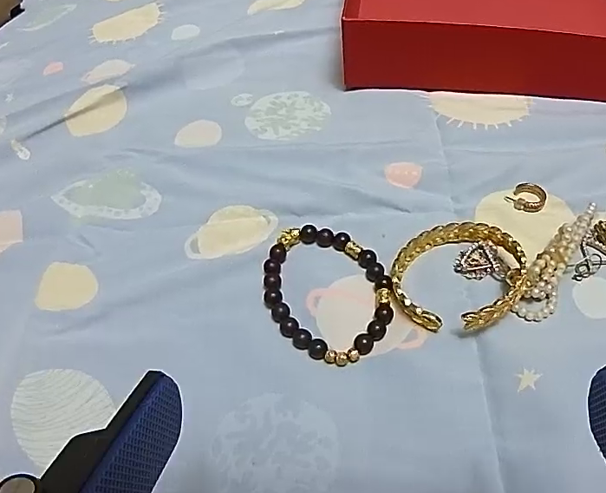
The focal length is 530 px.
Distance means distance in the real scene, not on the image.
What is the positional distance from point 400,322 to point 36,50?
41.0 centimetres

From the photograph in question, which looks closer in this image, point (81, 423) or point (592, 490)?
point (592, 490)

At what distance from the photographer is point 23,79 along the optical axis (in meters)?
0.397

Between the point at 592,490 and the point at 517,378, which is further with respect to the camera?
the point at 517,378

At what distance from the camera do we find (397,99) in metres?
0.317

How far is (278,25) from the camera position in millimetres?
390

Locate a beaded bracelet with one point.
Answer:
[327, 293]

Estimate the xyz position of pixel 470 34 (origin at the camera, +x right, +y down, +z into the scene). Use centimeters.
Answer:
(9.3, -12.3, 28.2)

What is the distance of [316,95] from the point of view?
329 millimetres

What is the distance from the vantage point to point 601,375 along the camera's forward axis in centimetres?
10.0

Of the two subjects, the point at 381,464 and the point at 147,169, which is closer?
the point at 381,464

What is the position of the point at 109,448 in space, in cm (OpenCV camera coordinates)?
(-3.6, 3.6, 8.9)

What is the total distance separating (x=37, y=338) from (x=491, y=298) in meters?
0.211

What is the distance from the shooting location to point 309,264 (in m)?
0.246

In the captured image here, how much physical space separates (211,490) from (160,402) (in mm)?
93

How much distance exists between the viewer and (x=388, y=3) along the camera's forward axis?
0.399m

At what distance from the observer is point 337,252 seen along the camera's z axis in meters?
0.248

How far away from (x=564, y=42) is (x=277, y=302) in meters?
0.220
